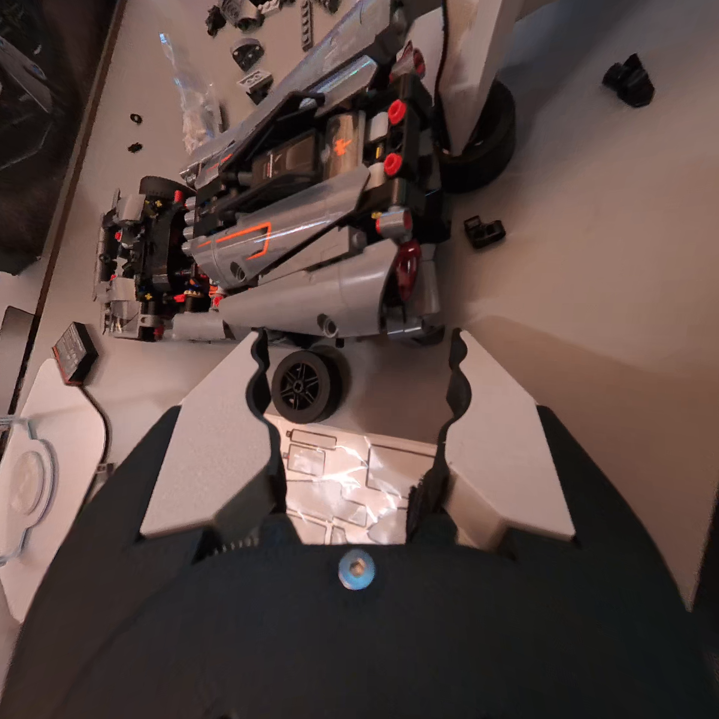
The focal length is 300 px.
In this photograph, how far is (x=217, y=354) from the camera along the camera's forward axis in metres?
0.23

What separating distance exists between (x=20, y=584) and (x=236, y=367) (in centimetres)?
41.6

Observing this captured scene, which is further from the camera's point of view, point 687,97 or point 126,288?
point 126,288

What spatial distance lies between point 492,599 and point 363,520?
0.13m

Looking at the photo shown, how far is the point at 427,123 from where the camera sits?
102 mm

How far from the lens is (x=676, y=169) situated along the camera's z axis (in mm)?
125

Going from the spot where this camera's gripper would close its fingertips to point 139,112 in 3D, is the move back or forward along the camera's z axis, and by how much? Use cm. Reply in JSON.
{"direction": "forward", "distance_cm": 17.1}

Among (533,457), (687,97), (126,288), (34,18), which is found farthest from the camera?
(34,18)

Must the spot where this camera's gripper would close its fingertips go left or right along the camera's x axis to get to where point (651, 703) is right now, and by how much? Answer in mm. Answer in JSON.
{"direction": "right", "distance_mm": 37}

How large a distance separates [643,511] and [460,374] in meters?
0.09

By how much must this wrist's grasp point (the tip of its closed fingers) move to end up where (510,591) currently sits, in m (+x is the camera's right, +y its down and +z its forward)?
(0.023, 0.051, -0.105)

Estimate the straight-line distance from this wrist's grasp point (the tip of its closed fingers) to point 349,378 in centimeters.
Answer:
3.8

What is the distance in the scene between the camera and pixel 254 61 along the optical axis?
249mm

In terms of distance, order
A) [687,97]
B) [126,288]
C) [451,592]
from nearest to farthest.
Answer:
[451,592] → [687,97] → [126,288]

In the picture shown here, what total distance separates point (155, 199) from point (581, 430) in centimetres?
28.6

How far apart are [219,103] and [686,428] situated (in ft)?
1.26

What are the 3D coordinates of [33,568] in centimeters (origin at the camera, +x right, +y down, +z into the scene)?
(-31.6, 20.3, 29.3)

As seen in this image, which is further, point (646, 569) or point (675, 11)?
point (675, 11)

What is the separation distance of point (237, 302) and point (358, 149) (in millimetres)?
76

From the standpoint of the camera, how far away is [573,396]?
0.427 ft

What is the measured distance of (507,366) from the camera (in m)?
0.14

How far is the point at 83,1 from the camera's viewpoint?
35.6cm

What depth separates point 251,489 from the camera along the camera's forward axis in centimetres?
6.6

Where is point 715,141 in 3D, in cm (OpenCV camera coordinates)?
(14.2, -8.7, 12.1)

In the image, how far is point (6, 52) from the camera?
320 mm

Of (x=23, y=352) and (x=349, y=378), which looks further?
(x=23, y=352)

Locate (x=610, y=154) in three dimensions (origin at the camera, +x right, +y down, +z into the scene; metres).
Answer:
(0.113, -0.092, 0.135)
